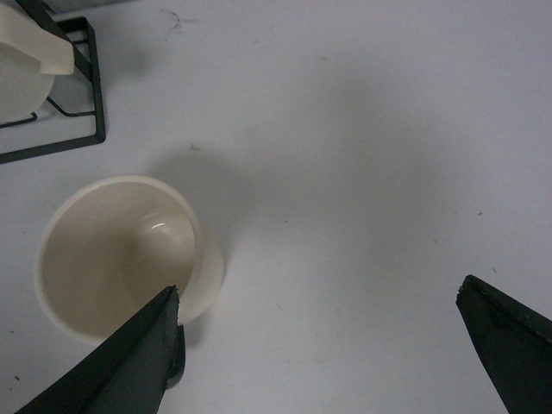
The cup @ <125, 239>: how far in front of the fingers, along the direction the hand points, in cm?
Roughly 13.9 cm.
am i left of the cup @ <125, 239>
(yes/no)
No
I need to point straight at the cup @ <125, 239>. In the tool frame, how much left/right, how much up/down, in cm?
12.4 cm to the left, then 8.0 cm down.
